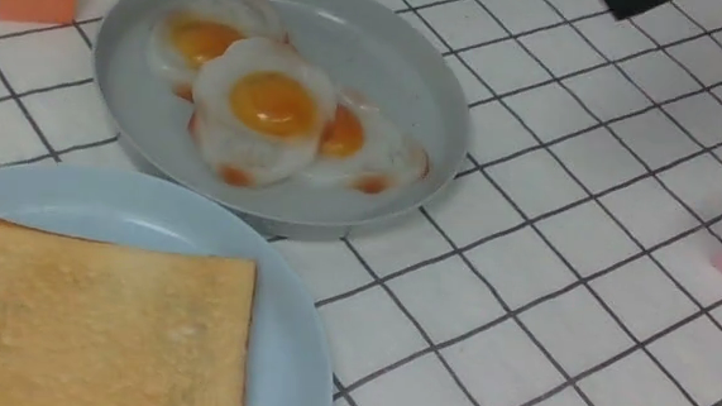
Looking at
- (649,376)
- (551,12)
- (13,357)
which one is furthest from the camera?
(551,12)

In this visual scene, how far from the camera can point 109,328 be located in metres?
0.445

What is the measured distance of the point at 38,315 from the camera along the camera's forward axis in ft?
1.442

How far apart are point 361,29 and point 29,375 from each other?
32.4 centimetres

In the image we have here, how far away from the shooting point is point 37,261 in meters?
0.458

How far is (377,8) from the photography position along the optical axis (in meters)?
0.670

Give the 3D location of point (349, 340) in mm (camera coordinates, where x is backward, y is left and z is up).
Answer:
(-506, 5, -60)

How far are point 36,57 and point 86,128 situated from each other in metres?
0.053

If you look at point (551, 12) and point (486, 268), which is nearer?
point (486, 268)

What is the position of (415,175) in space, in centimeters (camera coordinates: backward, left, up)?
(-59.0, -2.8, 1.4)

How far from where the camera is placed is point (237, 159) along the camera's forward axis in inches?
21.77

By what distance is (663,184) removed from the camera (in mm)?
662

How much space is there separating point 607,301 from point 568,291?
0.021 metres

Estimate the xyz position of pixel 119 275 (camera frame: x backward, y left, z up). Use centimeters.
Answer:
(-46.4, 9.7, -2.9)

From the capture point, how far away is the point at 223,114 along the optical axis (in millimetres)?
571

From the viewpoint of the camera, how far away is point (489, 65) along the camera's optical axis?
0.702m

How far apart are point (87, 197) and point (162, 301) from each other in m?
0.072

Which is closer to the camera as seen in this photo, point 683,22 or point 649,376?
point 649,376

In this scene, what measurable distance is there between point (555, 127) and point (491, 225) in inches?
4.38

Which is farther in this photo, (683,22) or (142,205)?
(683,22)

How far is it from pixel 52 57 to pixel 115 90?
0.130 feet

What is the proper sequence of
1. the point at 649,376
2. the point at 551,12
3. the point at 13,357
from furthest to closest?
the point at 551,12, the point at 649,376, the point at 13,357

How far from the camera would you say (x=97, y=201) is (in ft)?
1.662
